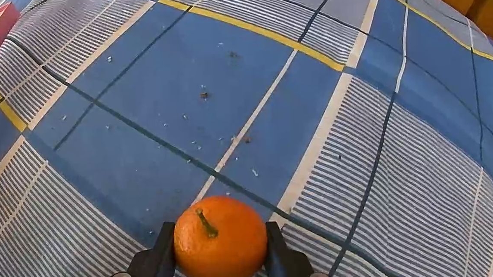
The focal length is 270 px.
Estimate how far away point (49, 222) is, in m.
0.128
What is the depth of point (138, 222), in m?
0.128
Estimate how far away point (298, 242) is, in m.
0.119
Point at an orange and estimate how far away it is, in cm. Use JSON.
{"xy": [221, 239], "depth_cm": 9.2}
